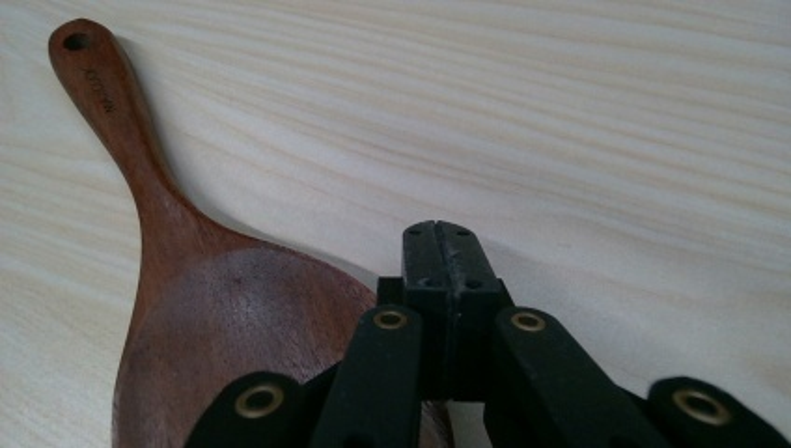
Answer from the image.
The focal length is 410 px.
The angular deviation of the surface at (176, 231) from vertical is 87 degrees.
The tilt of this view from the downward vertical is 23 degrees.
